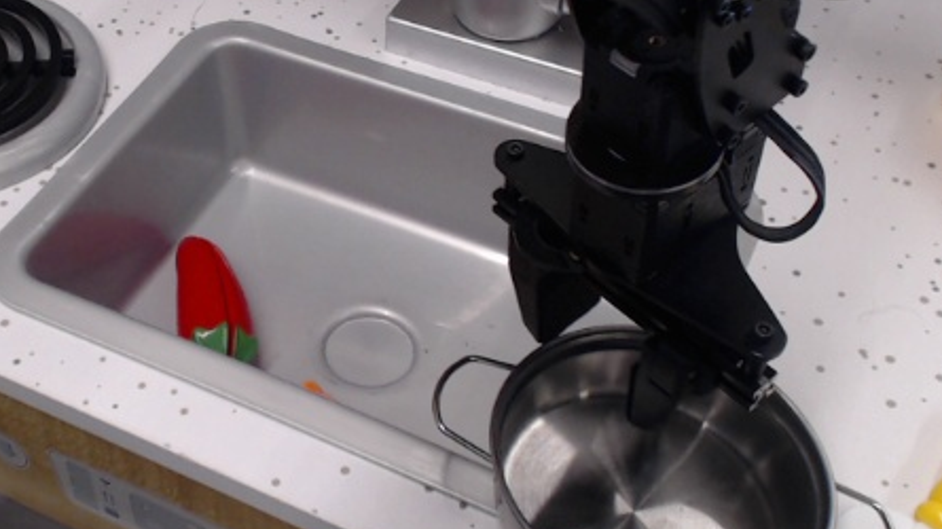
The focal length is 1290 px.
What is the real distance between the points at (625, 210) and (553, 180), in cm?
4.6
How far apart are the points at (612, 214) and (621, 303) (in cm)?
4.6
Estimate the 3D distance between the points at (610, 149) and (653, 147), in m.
0.017
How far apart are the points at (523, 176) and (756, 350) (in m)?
0.086
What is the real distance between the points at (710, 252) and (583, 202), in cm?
4.0
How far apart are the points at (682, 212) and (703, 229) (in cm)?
2.1
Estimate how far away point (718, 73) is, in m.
0.290
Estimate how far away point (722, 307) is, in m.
0.351
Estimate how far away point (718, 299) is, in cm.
35.2
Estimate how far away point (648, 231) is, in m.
0.340
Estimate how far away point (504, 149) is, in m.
0.396
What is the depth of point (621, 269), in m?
0.361
